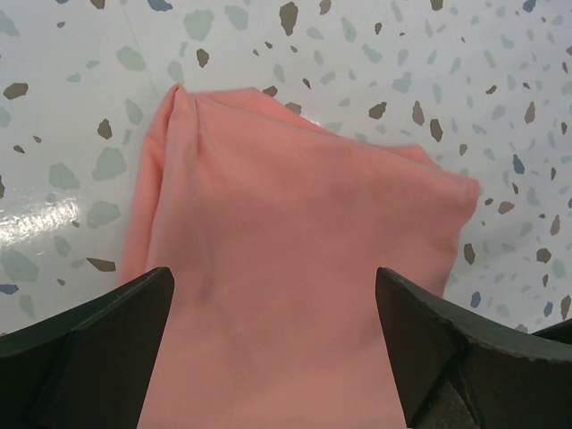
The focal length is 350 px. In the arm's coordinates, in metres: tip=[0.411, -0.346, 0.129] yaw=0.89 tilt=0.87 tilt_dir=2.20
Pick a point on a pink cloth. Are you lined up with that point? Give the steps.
Pink cloth: pixel (273, 214)
Where the gripper would land, going straight down: (241, 253)
Error right in the picture ~ 0.021 m
Error up in the picture ~ 0.025 m
Picture right, in the arm's axes = (cos(yaw), sin(yaw)) = (cos(0.89), sin(0.89)) = (0.629, 0.777)
Picture up, in the arm's axes = (-sin(yaw), cos(yaw)) = (-0.777, 0.629)
Move = error right * picture right + error up * picture up = 0.021 * (0.629, 0.777) + 0.025 * (-0.777, 0.629) = (-0.006, 0.032) m
Goal = tip + move = (0.411, -0.346) + (-0.006, 0.032) = (0.405, -0.314) m
Distance to move = sqrt((-0.006)**2 + 0.032**2) = 0.033 m
Lined up (within 0.02 m)? 0.033 >= 0.02, so no
